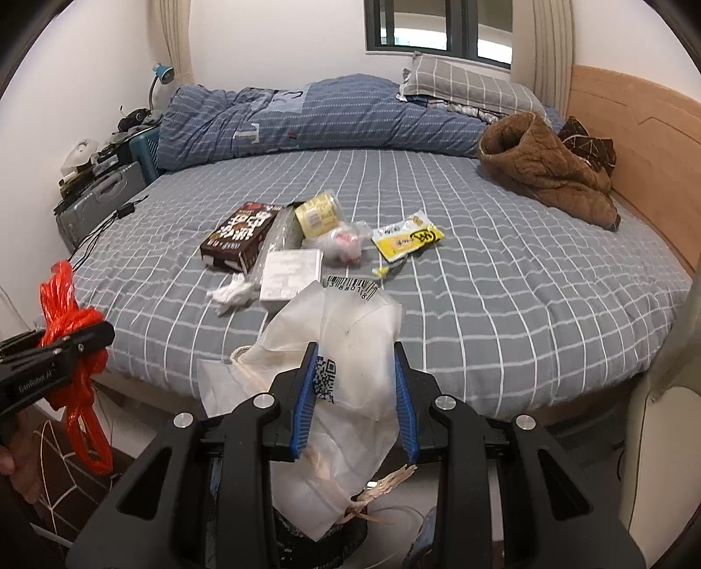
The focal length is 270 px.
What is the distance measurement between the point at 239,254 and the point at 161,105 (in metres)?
1.38

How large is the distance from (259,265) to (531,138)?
0.75 metres

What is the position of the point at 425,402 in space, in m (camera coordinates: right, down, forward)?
(0.021, 0.037, 0.077)

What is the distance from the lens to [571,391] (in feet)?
0.86

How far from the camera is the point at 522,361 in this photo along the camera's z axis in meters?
0.28

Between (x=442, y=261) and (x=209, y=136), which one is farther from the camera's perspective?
(x=209, y=136)

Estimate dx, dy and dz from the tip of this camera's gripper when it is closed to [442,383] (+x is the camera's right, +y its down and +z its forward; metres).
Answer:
(0.094, 0.073, 0.147)

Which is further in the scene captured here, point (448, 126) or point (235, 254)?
point (448, 126)

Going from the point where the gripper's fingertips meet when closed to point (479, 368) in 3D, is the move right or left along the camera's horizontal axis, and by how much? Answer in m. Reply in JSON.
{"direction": "right", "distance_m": 0.141}

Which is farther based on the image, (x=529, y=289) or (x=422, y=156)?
(x=422, y=156)

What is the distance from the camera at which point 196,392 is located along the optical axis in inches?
11.44

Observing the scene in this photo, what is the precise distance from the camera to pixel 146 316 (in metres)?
0.33

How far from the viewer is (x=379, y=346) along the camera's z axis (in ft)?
0.38

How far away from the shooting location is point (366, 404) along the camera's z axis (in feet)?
0.34

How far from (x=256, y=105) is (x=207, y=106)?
236 mm

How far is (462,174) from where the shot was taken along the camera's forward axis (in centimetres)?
76.5

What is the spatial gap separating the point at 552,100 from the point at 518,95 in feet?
1.26

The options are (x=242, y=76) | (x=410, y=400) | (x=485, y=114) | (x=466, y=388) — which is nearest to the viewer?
(x=410, y=400)

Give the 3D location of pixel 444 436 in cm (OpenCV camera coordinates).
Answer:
(2.4, 4.2, 6.4)

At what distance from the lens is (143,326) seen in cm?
31.5

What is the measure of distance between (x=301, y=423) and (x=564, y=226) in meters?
0.69

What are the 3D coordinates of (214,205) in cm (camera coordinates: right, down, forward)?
(-38.0, -21.4, 62.5)

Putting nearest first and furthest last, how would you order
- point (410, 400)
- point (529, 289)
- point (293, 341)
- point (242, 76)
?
point (410, 400) < point (293, 341) < point (529, 289) < point (242, 76)

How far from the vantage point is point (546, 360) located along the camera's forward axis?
27.2 centimetres

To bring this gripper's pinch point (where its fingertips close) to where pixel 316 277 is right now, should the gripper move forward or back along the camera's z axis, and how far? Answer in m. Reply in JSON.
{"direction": "forward", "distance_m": 0.186}

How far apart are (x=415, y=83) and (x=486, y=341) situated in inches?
40.85

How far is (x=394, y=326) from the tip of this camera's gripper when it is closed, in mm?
25
